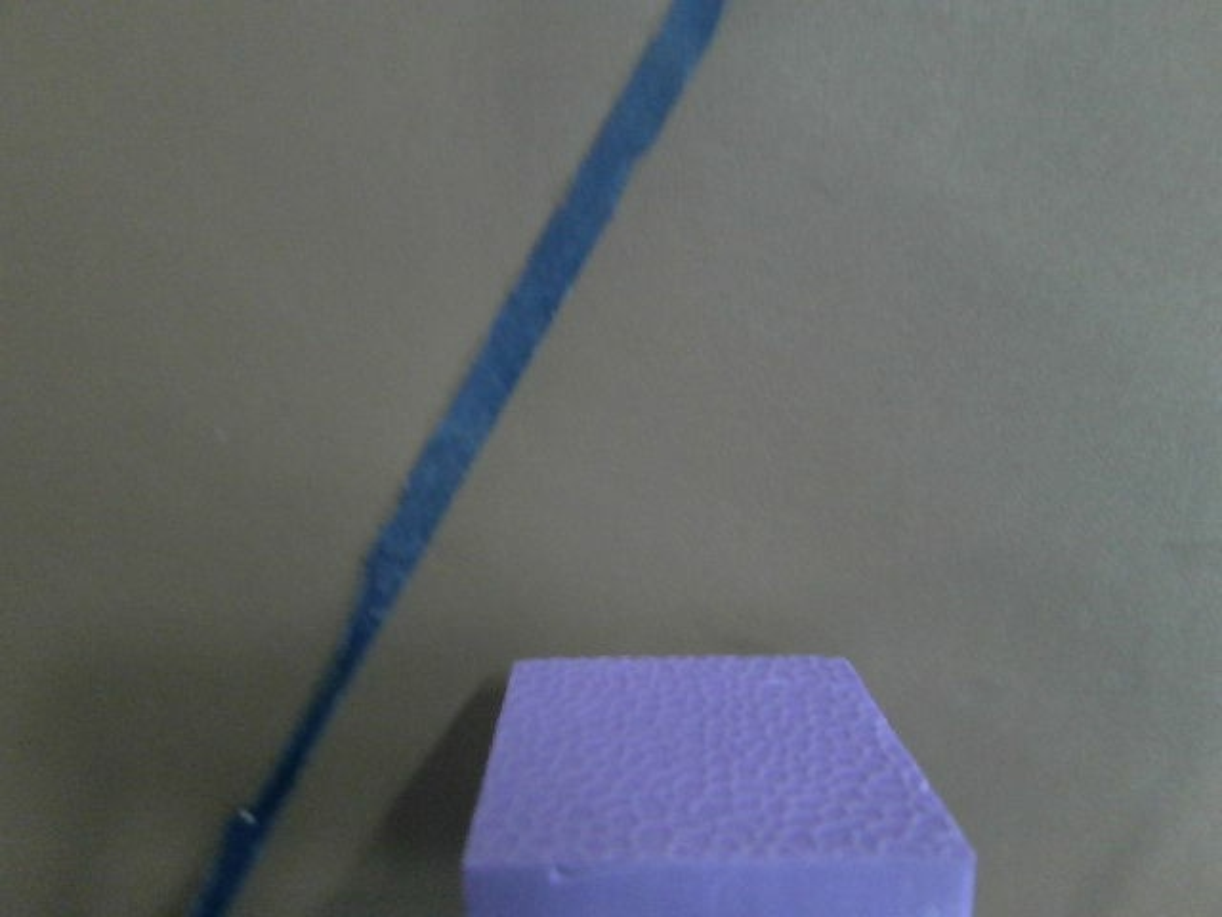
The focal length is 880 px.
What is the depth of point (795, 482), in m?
0.172
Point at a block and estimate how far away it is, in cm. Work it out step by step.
Position in the image: (669, 784)
Edges: (482, 787), (930, 787)
Size in pixels = 930 - 482 = 448 px
True size ~ 5.8 cm
Depth = focal length * true size / size in pixels = 880 * 5.8 / 448 = 11.4 cm
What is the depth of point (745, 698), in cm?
13.7
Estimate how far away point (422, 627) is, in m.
0.176
